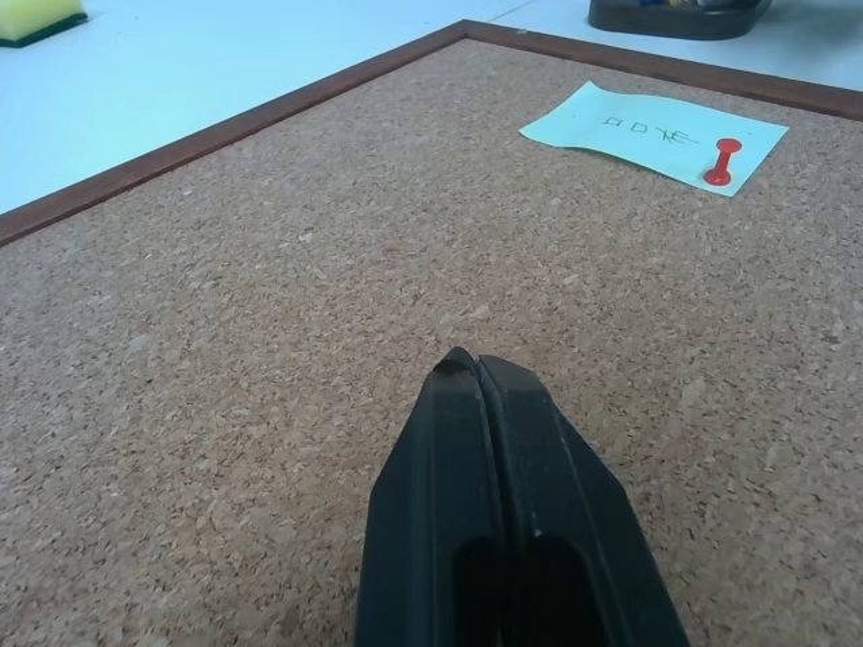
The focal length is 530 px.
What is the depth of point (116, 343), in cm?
13.4
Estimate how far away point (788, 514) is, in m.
0.089
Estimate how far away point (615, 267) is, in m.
0.136
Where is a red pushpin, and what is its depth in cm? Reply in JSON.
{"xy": [720, 161], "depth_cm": 15.8}
